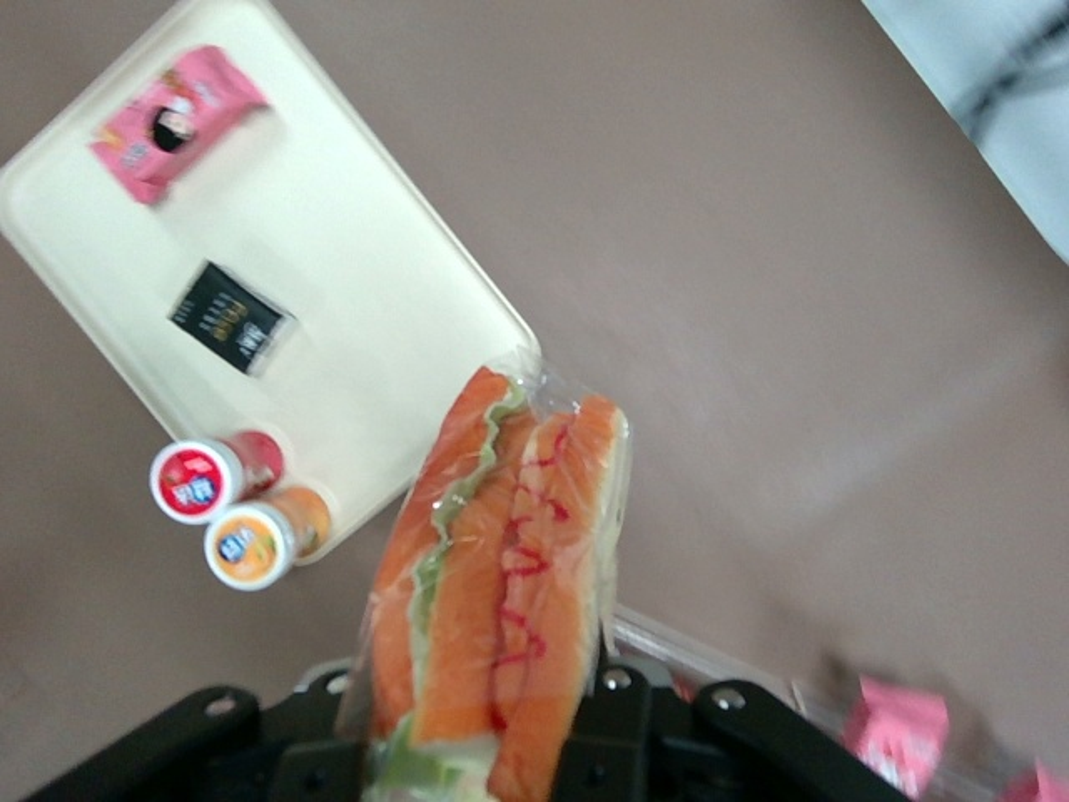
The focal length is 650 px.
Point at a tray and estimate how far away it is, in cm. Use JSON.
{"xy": [298, 201], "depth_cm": 48.1}
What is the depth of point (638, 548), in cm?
48.8
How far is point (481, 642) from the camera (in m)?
0.115
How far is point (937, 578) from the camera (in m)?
0.479
